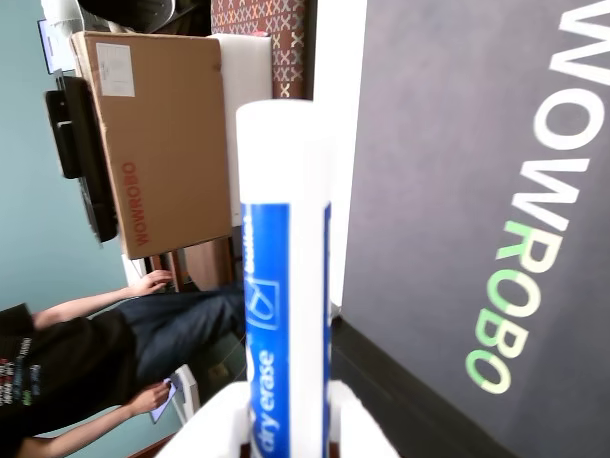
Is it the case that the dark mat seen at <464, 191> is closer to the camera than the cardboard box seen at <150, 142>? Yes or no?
Yes
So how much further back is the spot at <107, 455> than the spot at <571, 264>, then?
Roughly 69.5 in
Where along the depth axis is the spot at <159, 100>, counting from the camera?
Roughly 24.5 in
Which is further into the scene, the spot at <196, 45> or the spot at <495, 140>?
The spot at <196, 45>
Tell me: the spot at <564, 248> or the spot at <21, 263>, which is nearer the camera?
The spot at <564, 248>
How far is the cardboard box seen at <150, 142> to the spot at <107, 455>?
Roughly 87.2 in
